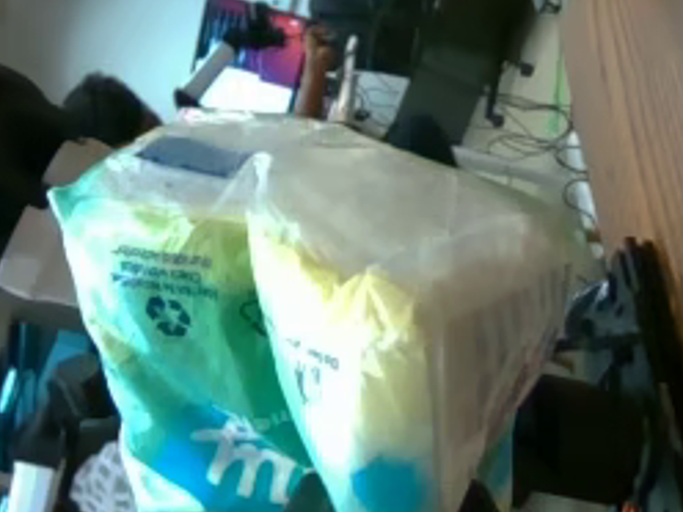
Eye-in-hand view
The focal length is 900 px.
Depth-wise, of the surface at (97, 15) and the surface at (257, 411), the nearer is the surface at (257, 411).
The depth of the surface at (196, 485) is 11 centimetres.
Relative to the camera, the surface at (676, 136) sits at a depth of 62 centimetres.
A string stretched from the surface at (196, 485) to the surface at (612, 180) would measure 66 centimetres.
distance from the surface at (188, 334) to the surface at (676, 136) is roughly 59 centimetres
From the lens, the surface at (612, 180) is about 72 centimetres away.
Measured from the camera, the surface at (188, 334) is 10 centimetres away.
